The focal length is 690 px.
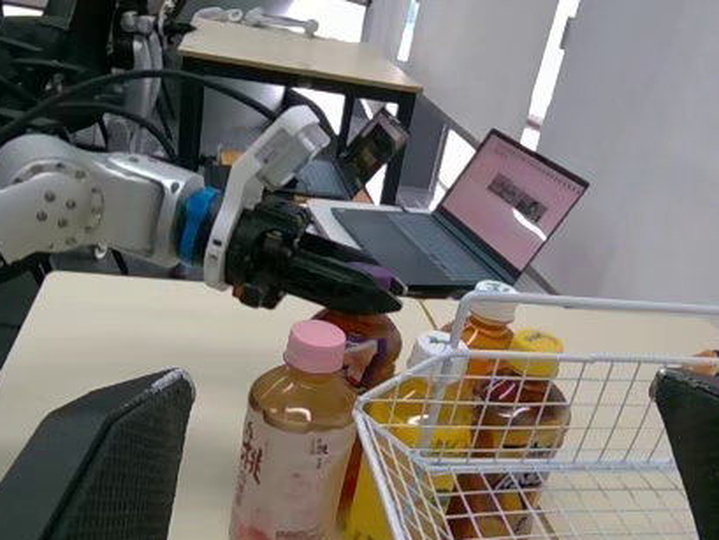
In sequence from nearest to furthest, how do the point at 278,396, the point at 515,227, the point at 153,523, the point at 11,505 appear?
the point at 11,505 → the point at 153,523 → the point at 278,396 → the point at 515,227

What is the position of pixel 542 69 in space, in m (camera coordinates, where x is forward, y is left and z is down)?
(1.557, -0.406, -0.442)

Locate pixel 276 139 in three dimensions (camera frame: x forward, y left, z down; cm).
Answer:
(38.7, 4.5, -7.0)

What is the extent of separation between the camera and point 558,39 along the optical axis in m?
1.502

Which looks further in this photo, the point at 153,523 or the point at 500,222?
the point at 500,222

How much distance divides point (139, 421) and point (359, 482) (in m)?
0.327

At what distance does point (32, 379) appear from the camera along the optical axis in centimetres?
52.7

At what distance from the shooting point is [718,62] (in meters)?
1.026

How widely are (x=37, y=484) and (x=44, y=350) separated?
1.823ft

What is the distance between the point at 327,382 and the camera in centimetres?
36.2

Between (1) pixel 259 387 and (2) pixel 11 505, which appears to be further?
(1) pixel 259 387

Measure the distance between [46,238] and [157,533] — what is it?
0.341 meters

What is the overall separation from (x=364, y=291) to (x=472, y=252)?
2.898 feet

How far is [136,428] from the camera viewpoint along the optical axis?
0.253 feet

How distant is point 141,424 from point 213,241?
12.73 inches

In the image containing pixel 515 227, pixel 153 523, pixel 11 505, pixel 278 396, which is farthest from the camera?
pixel 515 227

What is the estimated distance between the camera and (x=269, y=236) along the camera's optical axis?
15.67 inches

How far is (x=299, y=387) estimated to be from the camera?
0.359m

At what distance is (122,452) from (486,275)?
112.0 centimetres

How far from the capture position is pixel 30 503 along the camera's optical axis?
62mm

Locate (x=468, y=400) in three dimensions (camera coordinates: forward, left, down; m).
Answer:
(0.377, -0.060, 0.073)

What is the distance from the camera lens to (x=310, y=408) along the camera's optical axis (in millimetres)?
354

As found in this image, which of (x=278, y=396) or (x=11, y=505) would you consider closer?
(x=11, y=505)
